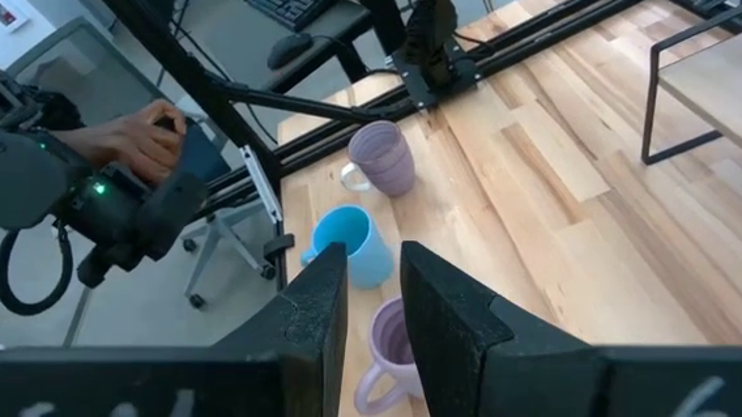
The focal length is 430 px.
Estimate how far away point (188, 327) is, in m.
1.882
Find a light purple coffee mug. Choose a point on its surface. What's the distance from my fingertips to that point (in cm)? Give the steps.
Where the fingertips would meet: pixel (378, 257), depth: about 10.9 cm
Light purple coffee mug: pixel (380, 154), depth: about 65.7 cm
Forward = object depth - fingertip depth = 65.7 - 10.9 = 54.8 cm
Right of the fingertips: about 5.6 cm
Down from the fingertips: about -6.5 cm
Total distance = sqrt(forward^2 + right^2 + down^2) = sqrt(54.8^2 + 5.6^2 + (-6.5)^2) = 55.5 cm
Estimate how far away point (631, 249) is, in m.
0.474
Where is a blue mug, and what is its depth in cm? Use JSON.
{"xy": [345, 226], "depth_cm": 59.4}
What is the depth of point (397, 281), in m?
0.587
